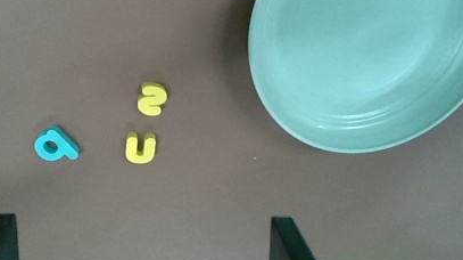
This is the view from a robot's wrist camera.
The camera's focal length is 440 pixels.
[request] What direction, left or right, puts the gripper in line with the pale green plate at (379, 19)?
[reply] Right
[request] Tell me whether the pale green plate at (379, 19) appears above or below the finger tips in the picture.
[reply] Above
